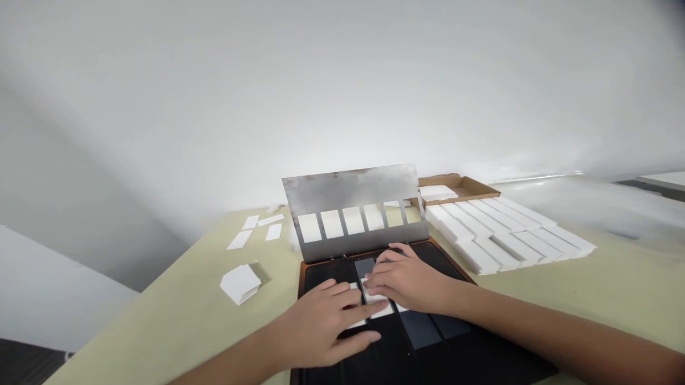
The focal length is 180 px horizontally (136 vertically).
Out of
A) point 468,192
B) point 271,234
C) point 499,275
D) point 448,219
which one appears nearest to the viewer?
point 499,275

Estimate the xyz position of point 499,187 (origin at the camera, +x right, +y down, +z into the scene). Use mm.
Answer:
(630, -26, 627)

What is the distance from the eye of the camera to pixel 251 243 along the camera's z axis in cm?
50.5

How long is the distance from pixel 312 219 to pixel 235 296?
0.229m

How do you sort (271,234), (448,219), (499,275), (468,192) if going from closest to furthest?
(499,275) → (448,219) → (271,234) → (468,192)

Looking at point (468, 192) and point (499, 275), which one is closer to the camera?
point (499, 275)

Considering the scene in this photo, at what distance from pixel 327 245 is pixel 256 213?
0.371 meters

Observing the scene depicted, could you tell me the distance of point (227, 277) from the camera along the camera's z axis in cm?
40.2

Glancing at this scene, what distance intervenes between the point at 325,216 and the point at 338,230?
5.0 cm

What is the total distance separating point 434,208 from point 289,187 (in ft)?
1.258

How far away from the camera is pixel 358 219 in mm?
383

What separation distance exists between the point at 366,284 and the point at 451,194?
471 mm

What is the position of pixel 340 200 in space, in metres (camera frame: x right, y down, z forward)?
(-0.004, 0.023, 0.375)

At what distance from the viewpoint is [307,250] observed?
382 millimetres

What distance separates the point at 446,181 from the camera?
1.986ft

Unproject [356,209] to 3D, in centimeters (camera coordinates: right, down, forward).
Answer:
(3.0, 5.0, 38.1)

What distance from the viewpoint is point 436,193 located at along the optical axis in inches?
22.36

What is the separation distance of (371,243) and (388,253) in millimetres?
71

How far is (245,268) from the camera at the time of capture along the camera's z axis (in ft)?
1.347

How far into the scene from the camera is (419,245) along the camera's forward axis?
1.300 ft

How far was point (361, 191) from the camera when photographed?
1.233 feet

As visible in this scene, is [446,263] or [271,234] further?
[271,234]
